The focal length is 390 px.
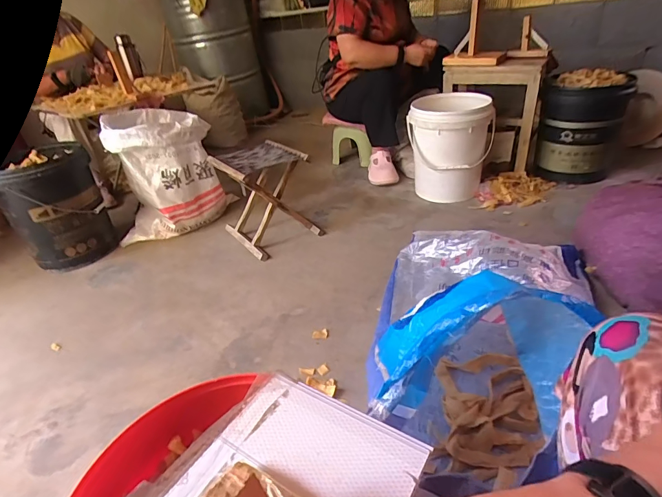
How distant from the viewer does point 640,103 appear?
181.0cm

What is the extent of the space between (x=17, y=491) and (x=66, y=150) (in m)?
1.10

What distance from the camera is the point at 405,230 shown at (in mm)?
1406

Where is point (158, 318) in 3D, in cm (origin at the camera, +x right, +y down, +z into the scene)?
(-49.0, 19.9, 111.2)

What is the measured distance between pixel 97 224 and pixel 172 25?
161.6cm

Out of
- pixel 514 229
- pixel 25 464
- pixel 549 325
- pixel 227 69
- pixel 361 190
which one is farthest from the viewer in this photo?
pixel 227 69

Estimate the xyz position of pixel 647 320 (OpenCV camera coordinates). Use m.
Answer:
(0.300, 0.068, 0.372)

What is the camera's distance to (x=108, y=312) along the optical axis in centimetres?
117.5

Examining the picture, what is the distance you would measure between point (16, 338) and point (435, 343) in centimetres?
122.1

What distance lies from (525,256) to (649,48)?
5.291ft

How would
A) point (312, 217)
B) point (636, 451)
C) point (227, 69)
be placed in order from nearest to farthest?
point (636, 451), point (312, 217), point (227, 69)

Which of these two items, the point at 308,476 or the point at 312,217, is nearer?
the point at 308,476

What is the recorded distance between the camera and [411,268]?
113.3cm

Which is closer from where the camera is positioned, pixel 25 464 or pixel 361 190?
pixel 25 464

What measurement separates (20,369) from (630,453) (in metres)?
1.27

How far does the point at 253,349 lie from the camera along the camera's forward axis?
3.254 feet

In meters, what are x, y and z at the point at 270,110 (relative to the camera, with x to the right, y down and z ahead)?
(-0.426, -0.972, 2.766)

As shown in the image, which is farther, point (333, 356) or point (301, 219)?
point (301, 219)

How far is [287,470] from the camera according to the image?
1.187 ft

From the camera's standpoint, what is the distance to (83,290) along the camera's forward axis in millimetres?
1292

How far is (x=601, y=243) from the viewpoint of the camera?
40.48 inches

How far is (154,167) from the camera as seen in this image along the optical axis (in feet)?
4.56

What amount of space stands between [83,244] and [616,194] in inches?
65.53
